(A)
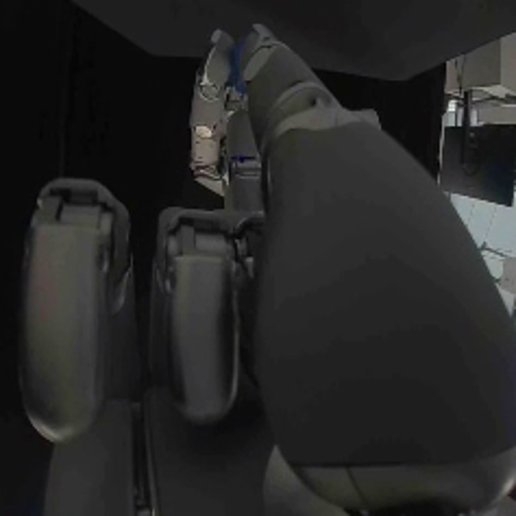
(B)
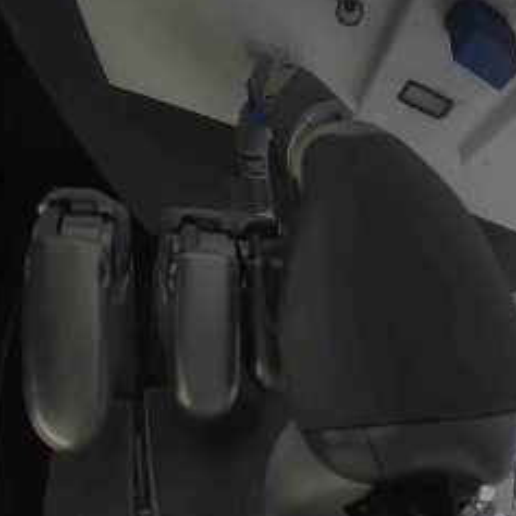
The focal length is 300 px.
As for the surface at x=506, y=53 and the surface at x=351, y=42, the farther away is the surface at x=351, y=42.
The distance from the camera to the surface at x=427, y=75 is 98 mm.
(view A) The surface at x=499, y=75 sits 1146 mm from the camera.
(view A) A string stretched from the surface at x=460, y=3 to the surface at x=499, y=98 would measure 1849 mm.
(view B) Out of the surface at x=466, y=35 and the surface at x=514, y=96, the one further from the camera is the surface at x=514, y=96.
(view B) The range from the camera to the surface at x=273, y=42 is 119 mm.
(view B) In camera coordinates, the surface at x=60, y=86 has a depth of 208 mm.
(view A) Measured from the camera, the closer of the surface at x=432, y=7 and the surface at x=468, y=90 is the surface at x=432, y=7.
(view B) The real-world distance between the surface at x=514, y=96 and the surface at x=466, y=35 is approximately 57 mm.
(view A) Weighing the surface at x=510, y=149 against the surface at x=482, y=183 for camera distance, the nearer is the surface at x=510, y=149.
